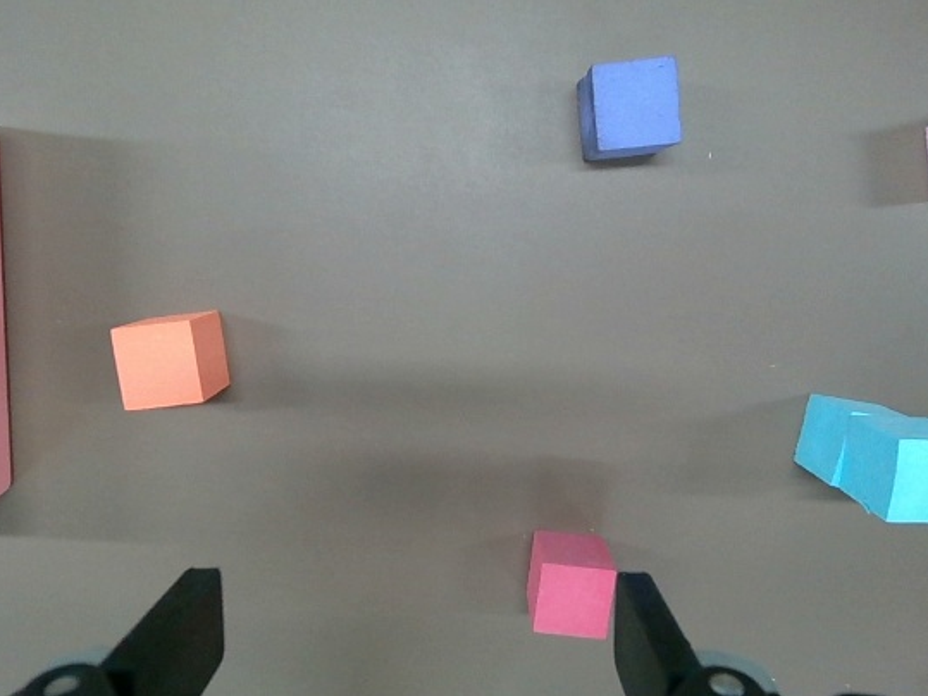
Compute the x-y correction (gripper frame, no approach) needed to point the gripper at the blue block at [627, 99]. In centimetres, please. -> It's 12.4 centimetres right and 19.9 centimetres up in the gripper's frame.
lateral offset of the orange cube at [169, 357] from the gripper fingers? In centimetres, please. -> Around 20.5 centimetres left.
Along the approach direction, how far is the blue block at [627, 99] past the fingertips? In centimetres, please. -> About 31.6 centimetres, forward only.
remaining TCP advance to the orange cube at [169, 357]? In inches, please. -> 12.7 inches along the approach axis.
